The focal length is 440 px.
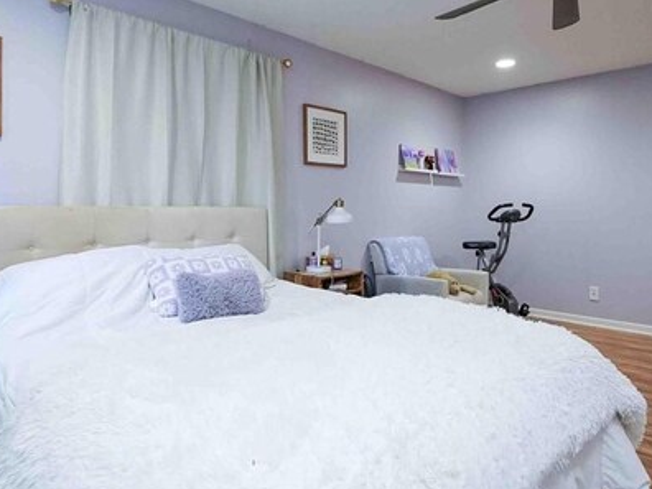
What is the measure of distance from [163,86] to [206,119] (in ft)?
1.13

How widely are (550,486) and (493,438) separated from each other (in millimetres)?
421

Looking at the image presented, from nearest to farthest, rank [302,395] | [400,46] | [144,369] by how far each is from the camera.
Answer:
1. [302,395]
2. [144,369]
3. [400,46]

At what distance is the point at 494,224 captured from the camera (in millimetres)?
5171

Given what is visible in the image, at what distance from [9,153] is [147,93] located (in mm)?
791

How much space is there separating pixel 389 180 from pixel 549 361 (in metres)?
3.09

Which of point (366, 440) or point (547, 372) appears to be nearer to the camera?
point (366, 440)

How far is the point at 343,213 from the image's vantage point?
130 inches

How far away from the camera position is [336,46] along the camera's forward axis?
3.65m

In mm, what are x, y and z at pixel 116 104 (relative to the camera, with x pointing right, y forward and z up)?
(-1206, 2573, 816)

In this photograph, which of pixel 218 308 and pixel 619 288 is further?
pixel 619 288

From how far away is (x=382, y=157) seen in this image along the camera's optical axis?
14.0ft

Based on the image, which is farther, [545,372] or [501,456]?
[545,372]

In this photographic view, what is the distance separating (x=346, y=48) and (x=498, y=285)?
2.67m

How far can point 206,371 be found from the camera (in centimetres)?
134

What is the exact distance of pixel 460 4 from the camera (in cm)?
282

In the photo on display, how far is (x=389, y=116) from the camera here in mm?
4319

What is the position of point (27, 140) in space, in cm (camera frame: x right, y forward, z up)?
(-153, 233, 54)

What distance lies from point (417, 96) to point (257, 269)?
9.65ft

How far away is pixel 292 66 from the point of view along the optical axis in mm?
3471

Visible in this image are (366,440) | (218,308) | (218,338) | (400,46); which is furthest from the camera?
(400,46)

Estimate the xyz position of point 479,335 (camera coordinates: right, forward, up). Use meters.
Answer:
(0.58, 1.65, -0.33)

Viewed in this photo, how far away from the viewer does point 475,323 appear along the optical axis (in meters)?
1.79
